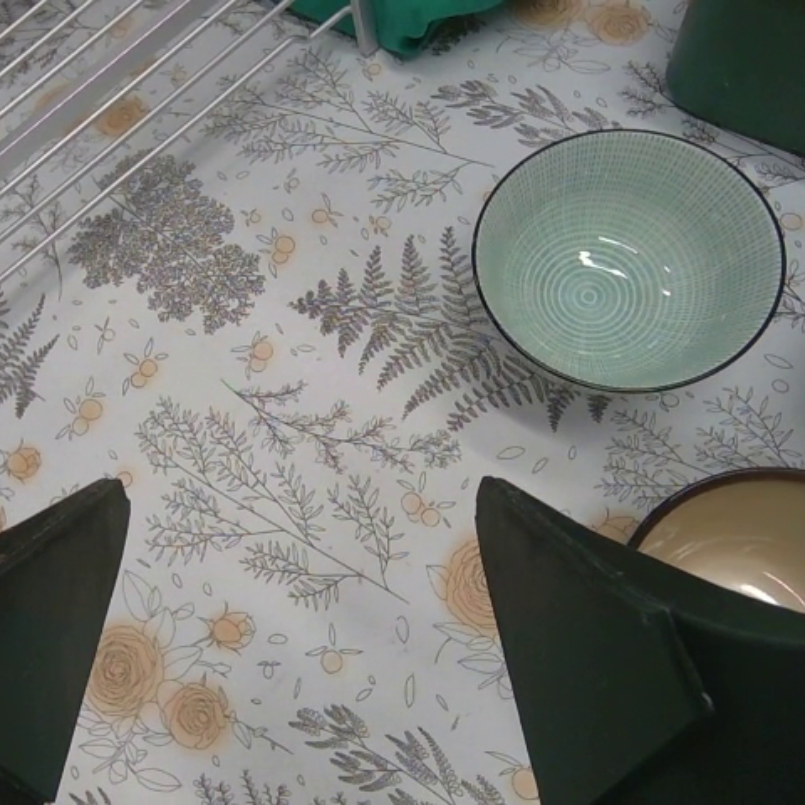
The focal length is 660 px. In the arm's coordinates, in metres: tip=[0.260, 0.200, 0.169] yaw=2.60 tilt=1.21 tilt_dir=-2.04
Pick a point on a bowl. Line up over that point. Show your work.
Bowl: at (631, 252)
Where the gripper would land: (369, 564)
Gap right in the image ≈ 0.122 m
Gap up in the image ≈ 0.128 m
Image right, in the arm's axes = (cos(yaw), sin(yaw)) = (cos(2.60), sin(2.60)) = (-0.857, 0.516)
Image up, in the arm's axes = (-sin(yaw), cos(yaw)) = (-0.516, -0.857)
Move = gap right × image right + gap up × image up = 0.122 × (-0.857, 0.516) + 0.128 × (-0.516, -0.857) = (-0.171, -0.047) m
Target = tip + move = (0.260, 0.200) + (-0.171, -0.047) = (0.089, 0.153) m
Distance to move = √((-0.171)² + (-0.047)²) = 0.177 m
Lined up before the move (within 0.02 m)? 0.177 ≥ 0.02, so no
